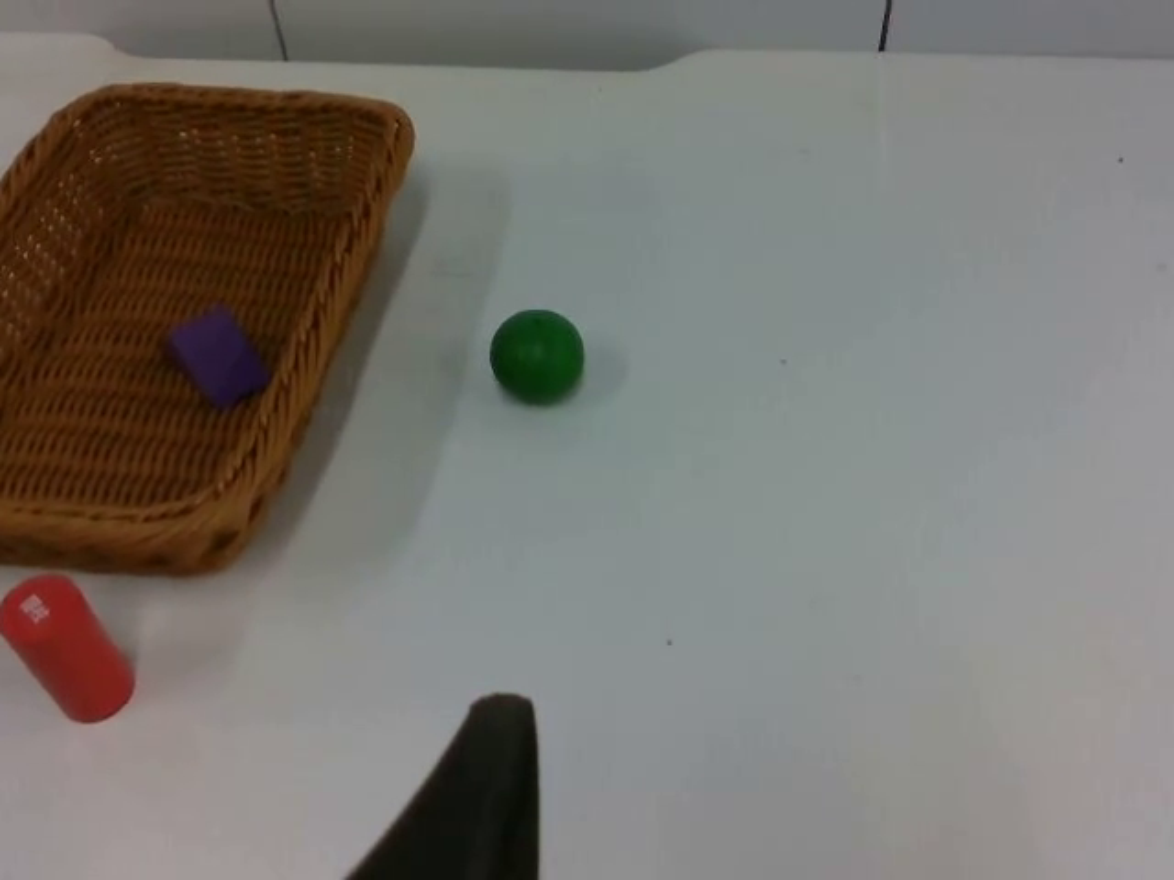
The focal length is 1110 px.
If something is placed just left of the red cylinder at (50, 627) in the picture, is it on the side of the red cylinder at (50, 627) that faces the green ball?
no
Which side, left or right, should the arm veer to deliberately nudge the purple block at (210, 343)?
left
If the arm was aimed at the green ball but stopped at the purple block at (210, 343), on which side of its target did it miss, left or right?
left
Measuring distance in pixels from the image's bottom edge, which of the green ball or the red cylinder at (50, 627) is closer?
the red cylinder
